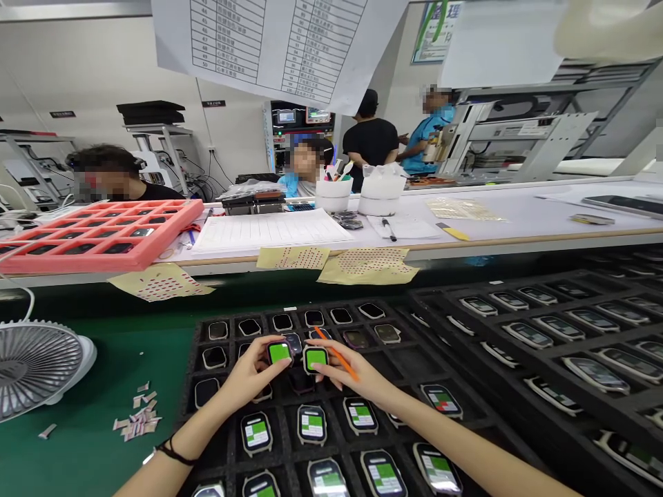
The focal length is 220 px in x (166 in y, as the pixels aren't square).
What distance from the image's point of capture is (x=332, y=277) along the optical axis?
445mm

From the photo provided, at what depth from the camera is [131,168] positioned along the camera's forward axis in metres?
0.816

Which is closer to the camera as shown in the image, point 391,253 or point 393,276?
point 391,253

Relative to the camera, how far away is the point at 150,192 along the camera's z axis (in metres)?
0.952

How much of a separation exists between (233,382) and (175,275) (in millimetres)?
239

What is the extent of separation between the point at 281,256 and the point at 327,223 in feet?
0.565

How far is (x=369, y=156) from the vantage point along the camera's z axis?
6.332ft

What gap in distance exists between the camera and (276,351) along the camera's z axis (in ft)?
1.092

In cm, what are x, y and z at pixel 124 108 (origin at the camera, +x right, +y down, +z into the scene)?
(-159.2, -147.3, 137.4)

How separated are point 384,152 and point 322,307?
1928 millimetres

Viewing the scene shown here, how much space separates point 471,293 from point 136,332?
0.745 metres

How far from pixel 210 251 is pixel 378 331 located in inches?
15.46

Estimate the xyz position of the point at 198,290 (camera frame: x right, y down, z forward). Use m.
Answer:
(-0.264, 0.114, 0.390)

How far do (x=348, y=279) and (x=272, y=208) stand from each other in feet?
1.217

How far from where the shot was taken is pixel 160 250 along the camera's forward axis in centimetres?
33.5

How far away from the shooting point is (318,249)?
0.386 meters

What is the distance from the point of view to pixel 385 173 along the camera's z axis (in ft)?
1.709

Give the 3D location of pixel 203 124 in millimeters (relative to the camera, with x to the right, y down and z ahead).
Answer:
(-1581, -2085, 2469)

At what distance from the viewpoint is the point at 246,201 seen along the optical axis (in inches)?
20.94
